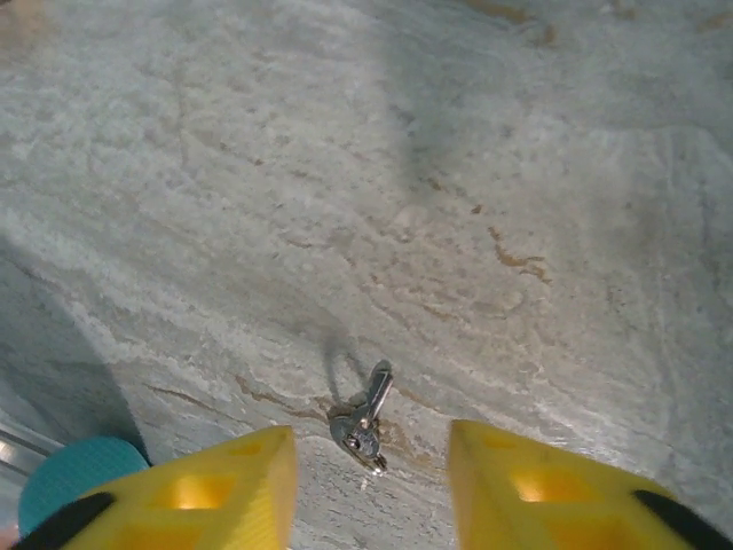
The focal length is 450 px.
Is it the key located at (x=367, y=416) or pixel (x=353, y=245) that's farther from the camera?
the key located at (x=367, y=416)
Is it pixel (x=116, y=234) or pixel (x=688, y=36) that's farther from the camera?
pixel (x=116, y=234)
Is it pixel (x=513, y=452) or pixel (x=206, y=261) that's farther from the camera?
pixel (x=206, y=261)
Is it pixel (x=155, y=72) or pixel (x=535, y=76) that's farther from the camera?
pixel (x=155, y=72)
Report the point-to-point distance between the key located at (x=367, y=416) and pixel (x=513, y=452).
5.6 cm
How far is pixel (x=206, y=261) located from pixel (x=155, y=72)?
4.6 cm
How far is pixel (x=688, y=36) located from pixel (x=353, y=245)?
6.8 cm
